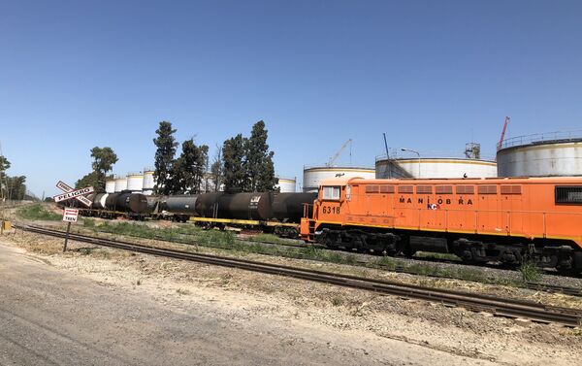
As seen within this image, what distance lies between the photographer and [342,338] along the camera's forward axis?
701cm

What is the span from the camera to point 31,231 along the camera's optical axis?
29188 mm

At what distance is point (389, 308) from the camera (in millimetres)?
9227

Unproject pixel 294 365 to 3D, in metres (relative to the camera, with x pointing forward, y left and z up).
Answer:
(5.65, -0.05, -2.53)

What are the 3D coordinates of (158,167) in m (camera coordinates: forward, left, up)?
(68.31, 22.26, 2.61)

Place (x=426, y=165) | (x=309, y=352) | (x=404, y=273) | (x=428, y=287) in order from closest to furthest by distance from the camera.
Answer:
(x=309, y=352) < (x=428, y=287) < (x=404, y=273) < (x=426, y=165)

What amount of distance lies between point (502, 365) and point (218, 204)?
30.0 metres

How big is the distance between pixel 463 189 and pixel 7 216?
50.2 m

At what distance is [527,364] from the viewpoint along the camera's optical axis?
6039 millimetres

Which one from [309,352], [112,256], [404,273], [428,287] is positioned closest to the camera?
[309,352]

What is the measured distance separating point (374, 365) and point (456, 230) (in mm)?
13501

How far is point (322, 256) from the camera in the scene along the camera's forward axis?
18516mm

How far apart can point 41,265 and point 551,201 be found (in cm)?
1922

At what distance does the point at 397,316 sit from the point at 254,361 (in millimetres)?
4052

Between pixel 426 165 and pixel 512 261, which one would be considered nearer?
pixel 512 261

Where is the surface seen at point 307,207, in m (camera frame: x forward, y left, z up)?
(25.25, -1.05, -1.51)

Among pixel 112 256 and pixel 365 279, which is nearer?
pixel 365 279

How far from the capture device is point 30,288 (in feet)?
33.2

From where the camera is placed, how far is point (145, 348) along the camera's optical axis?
616 cm

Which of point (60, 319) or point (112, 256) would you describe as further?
point (112, 256)

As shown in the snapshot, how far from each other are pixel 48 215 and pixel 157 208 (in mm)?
18118

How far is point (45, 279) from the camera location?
1149 centimetres

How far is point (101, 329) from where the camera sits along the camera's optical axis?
6961 millimetres
